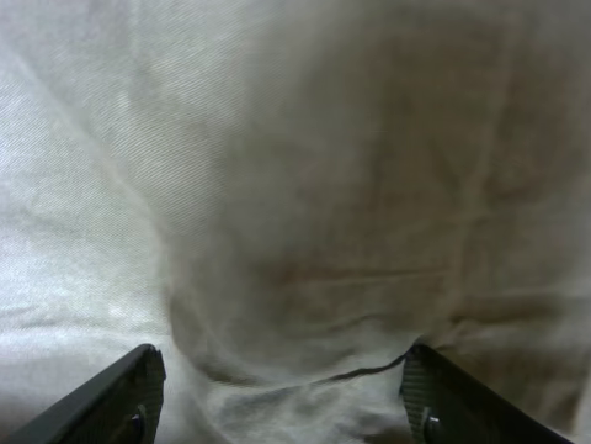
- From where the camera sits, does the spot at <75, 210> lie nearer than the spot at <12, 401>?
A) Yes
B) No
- A) Yes
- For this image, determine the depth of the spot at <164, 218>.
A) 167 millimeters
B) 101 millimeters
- B) 101 millimeters
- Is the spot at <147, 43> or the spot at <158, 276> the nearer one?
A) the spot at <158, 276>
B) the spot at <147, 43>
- B) the spot at <147, 43>
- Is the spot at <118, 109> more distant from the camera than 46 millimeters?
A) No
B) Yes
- B) Yes
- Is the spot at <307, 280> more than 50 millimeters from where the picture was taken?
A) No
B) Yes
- B) Yes
